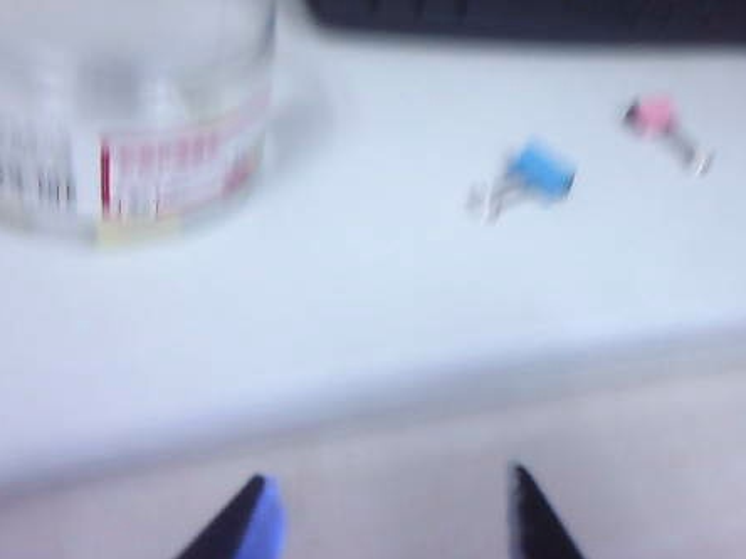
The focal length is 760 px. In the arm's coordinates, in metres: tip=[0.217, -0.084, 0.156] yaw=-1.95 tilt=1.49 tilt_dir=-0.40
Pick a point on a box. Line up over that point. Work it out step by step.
Box: at (99, 67)
Going straight down, the gripper lands: below the image
Offset right in the image ≈ -0.086 m
Offset up in the image ≈ 0.126 m
Image right, in the arm's axes = (cos(yaw), sin(yaw)) = (cos(-1.95), sin(-1.95)) = (-0.370, -0.929)
Image up, in the arm's axes = (-sin(yaw), cos(yaw)) = (0.929, -0.370)
Move = offset right * image right + offset up * image up = -0.086 * (-0.370, -0.929) + 0.126 * (0.929, -0.370) = (0.149, 0.033) m
Goal = tip + move = (0.217, -0.084) + (0.149, 0.033) = (0.366, -0.051) m
Distance to move = sqrt(0.149^2 + 0.033^2) = 0.153 m
Lined up before the move (within 0.02 m)? 0.153 >= 0.02, so no
